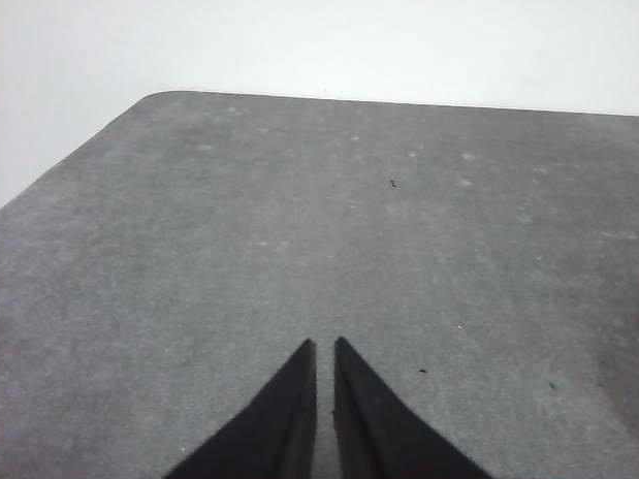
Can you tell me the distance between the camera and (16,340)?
0.928 feet

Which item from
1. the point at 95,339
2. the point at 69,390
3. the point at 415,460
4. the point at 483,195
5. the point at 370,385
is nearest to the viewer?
the point at 415,460

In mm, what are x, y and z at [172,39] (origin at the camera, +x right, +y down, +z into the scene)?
(-210, -287, 679)

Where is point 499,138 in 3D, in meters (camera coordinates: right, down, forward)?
(0.230, -0.129, 0.600)

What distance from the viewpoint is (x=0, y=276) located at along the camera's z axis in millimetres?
333

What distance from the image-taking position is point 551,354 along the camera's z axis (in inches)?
11.31

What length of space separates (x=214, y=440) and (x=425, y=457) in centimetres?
3.4

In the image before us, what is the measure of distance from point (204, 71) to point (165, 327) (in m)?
0.515

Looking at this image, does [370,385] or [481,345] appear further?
[481,345]

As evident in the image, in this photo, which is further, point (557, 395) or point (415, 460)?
point (557, 395)

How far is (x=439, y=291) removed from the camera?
0.334 meters

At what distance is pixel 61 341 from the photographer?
11.18 inches

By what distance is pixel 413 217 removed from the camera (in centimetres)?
42.4

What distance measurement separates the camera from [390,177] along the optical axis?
49.6cm

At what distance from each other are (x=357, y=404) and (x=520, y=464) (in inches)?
7.21

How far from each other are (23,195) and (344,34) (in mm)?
462

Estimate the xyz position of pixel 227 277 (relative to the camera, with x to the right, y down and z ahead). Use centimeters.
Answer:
(-6.7, 2.7, 34.1)

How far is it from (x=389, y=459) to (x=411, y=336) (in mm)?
231

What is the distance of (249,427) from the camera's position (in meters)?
0.081

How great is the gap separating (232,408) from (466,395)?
0.127 meters

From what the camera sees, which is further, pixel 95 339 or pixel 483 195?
pixel 483 195

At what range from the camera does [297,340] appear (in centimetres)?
29.0

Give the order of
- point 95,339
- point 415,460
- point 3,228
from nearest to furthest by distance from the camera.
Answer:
point 415,460, point 95,339, point 3,228
